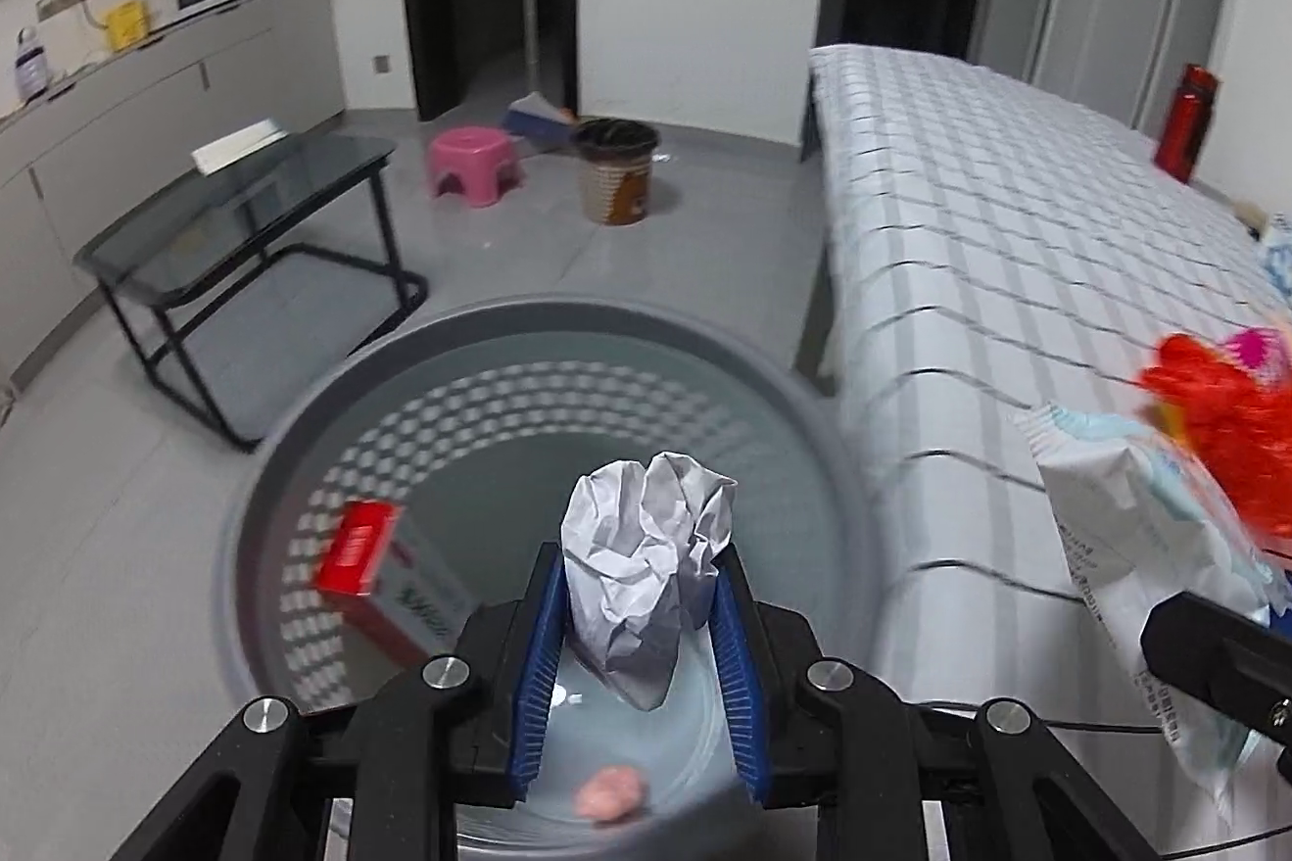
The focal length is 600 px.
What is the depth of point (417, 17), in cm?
212.6
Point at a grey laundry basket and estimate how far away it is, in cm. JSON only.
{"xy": [285, 460], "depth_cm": 23.9}
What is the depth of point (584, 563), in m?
0.107
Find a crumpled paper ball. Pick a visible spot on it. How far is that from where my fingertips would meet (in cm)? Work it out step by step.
Where the fingertips would meet: pixel (637, 565), depth ≈ 13.1 cm
Crumpled paper ball: pixel (647, 563), depth ≈ 10.5 cm
Forward = object depth - fingertip depth = 10.5 - 13.1 = -2.6 cm
Right of the fingertips ≈ 0.2 cm
Down from the fingertips ≈ -0.7 cm
Distance = √(forward² + right² + down²) = √((-2.6)² + 0.2² + (-0.7)²) = 2.7 cm
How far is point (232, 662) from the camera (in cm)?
16.4
